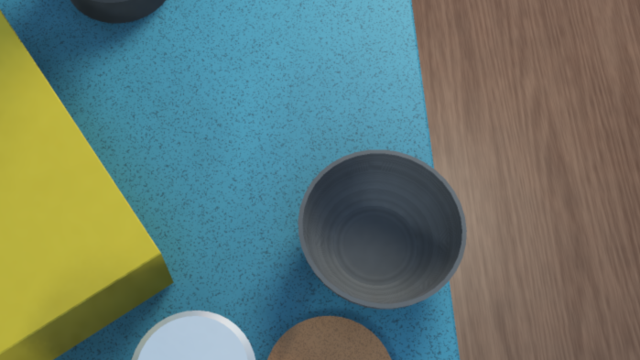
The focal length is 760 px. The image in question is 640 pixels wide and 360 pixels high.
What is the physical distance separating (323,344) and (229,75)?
0.226 meters

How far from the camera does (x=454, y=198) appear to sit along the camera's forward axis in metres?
0.521

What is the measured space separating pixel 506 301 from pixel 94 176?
3.812 feet

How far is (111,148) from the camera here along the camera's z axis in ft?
1.874

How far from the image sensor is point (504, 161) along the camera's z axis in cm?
162.9

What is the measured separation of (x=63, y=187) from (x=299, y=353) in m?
0.191

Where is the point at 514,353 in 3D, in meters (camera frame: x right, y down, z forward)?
(0.373, 0.332, 1.462)

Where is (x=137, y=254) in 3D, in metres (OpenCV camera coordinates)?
(-0.114, 0.046, 0.470)

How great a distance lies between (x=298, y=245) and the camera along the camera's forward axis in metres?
0.548

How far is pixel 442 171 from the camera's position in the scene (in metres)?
1.612

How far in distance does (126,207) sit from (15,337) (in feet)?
0.334

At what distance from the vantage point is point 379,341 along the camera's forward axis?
51.9 cm

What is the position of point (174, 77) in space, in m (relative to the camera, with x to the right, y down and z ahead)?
(-0.115, -0.081, 0.599)

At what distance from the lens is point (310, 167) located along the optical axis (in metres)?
0.574

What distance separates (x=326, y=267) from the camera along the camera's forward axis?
1.723 feet

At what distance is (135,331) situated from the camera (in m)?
0.516
